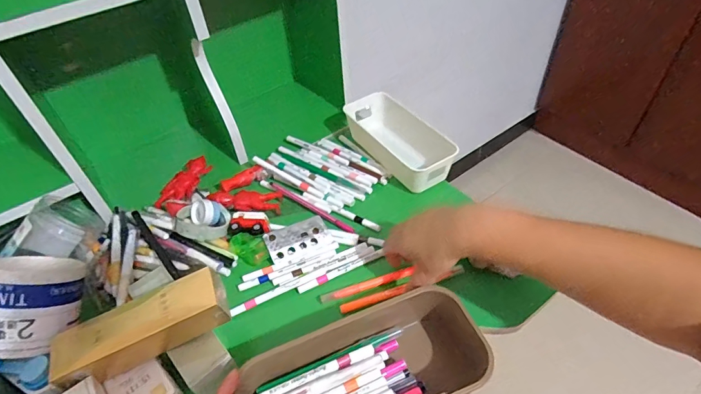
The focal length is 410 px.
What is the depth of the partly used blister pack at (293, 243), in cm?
58.3
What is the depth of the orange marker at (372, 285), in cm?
52.6
